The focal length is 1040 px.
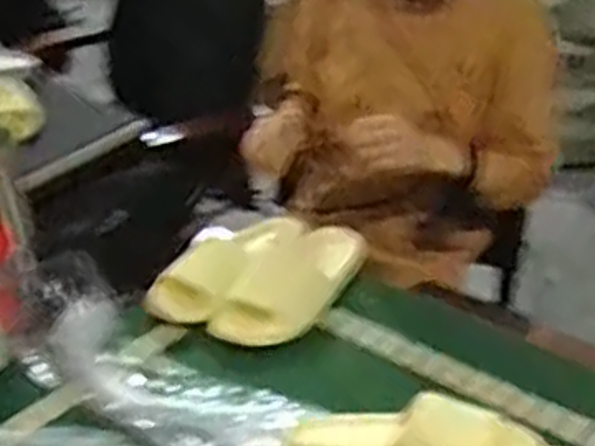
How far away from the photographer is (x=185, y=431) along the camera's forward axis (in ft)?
3.563

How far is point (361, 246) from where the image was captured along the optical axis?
4.337 ft

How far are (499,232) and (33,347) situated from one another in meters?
0.663

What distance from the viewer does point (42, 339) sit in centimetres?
118.4

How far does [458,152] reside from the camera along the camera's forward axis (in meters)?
1.317

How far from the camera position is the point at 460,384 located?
1132 mm

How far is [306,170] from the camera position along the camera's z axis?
1619 millimetres

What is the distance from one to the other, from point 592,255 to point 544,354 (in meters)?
1.222

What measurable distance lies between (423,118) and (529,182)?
0.580 ft

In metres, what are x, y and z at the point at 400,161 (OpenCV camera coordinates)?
(0.129, -0.075, 1.311)

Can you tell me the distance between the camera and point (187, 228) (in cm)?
138.7

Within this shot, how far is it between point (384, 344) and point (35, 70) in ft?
2.594

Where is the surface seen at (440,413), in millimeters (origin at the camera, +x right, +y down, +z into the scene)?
(130, 173, 925)

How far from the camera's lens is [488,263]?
1.492 meters

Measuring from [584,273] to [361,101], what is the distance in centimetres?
109.4

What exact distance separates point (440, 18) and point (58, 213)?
54.6 centimetres

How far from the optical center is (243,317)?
47.41 inches

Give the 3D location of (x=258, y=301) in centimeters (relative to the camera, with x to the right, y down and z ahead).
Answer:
(-4.5, 9.3, 120.3)
